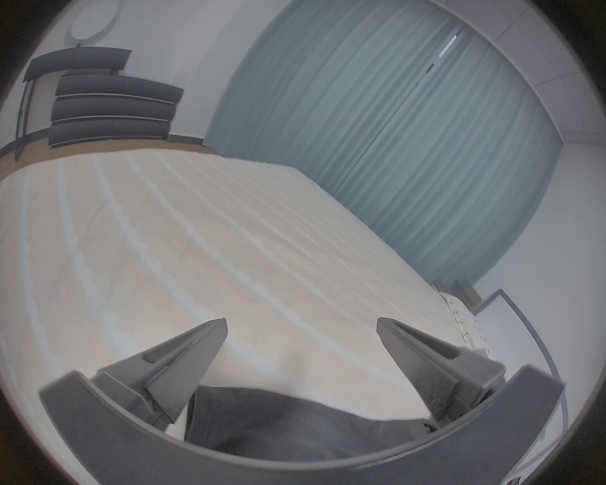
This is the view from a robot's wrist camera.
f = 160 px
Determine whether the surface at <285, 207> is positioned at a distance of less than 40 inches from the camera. Yes
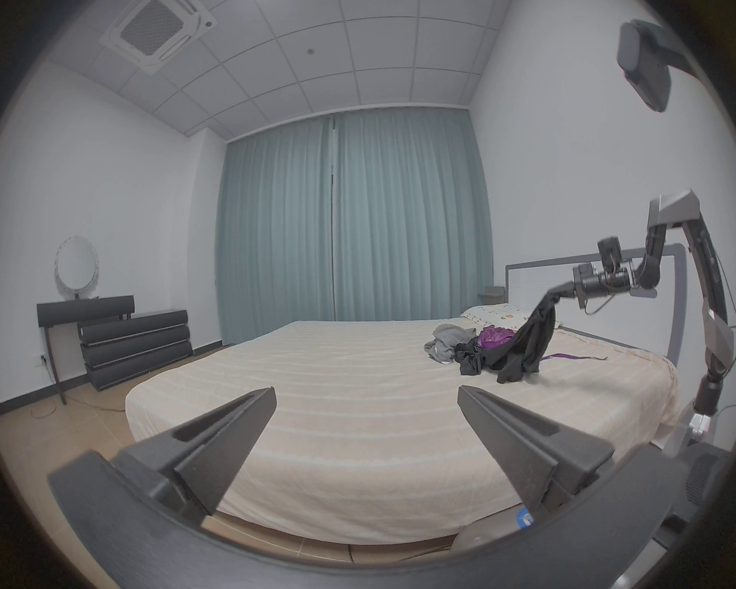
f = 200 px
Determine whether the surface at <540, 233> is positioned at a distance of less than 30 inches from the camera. No
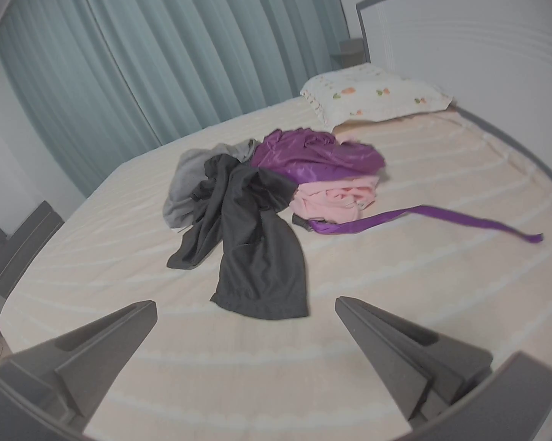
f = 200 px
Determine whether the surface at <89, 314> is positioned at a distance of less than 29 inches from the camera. Yes
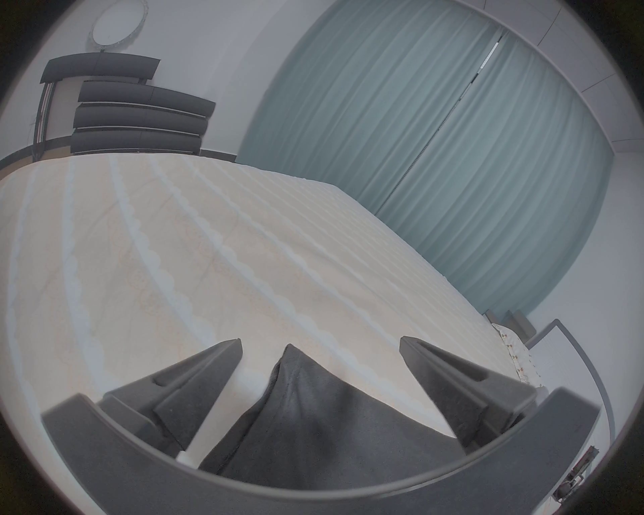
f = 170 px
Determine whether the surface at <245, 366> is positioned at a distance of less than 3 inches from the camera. No
